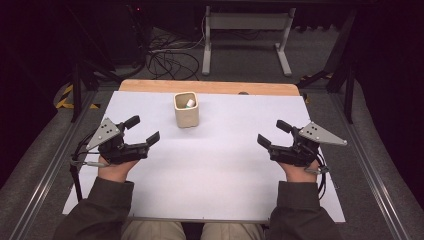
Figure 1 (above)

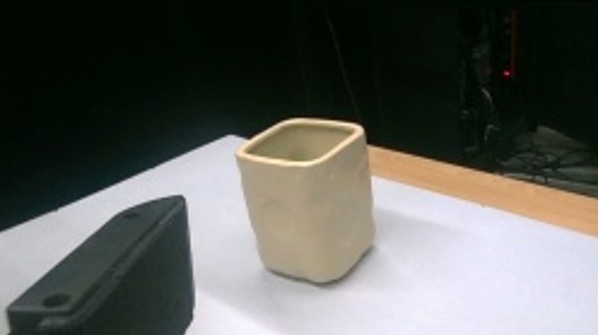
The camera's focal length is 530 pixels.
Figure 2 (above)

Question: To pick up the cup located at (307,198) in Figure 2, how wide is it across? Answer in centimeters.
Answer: 9.5 cm

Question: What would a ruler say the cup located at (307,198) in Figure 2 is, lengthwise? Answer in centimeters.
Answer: 13.9 cm

